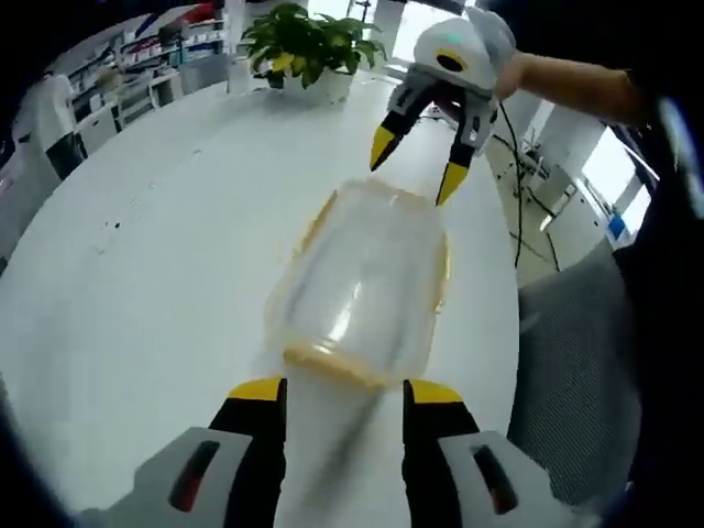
Input: Find the distance between the white table near 165,242 and pixel 333,77.
Output: Around 54.6 cm.
Input: If you stretched a string from pixel 217,336 straight to pixel 263,339, how long would it be?
Output: Roughly 4.5 cm.
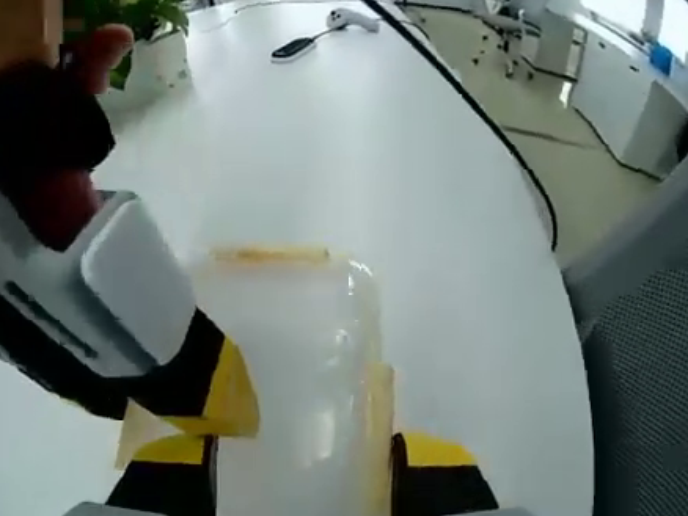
Input: Find the distance between the white table near 327,145 and pixel 264,413.
Output: Around 27.1 cm.
Input: If you stretched a string from pixel 443,167 straight to pixel 382,336, how long would it be?
Output: Roughly 19.2 cm.
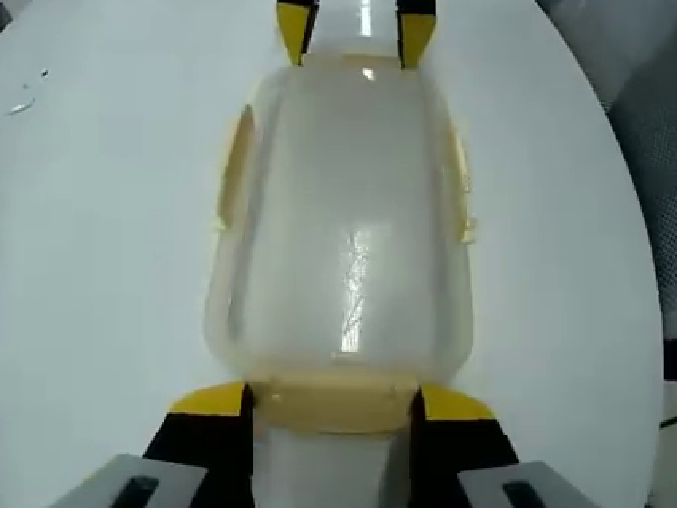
Input: Find the distance between the lidded container near 340,234 and pixel 295,437.
Output: Around 9.6 cm.
Input: If you stretched a string from pixel 601,255 straight to pixel 277,212, how long would it be?
Output: Roughly 19.2 cm.
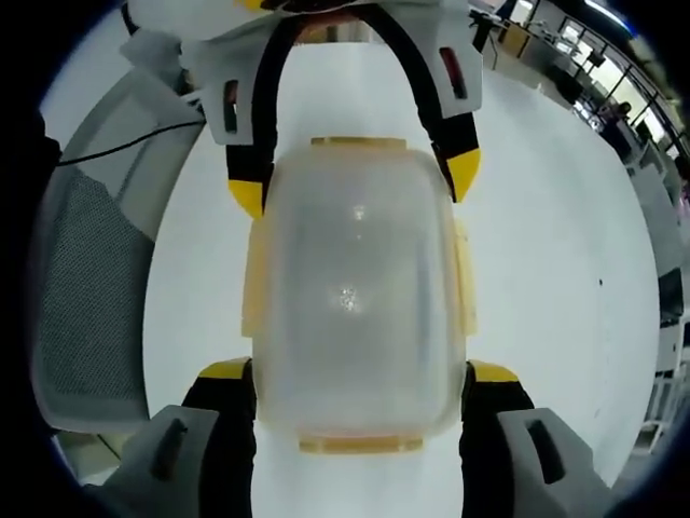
Input: Find the distance between pixel 444,437 and pixel 512,200.
Output: Around 25.3 cm.
Input: If you stretched a string from pixel 246,363 straight to pixel 527,171, how long would it be?
Output: Roughly 35.7 cm.
